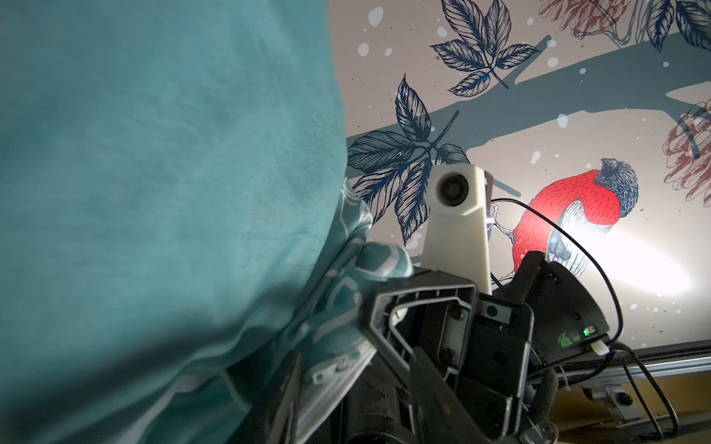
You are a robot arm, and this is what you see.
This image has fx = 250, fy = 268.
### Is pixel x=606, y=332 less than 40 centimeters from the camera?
Yes

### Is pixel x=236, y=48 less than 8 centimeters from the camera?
Yes

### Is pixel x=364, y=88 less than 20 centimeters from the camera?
No

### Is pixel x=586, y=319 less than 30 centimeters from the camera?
Yes

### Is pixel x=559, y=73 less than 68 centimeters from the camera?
Yes

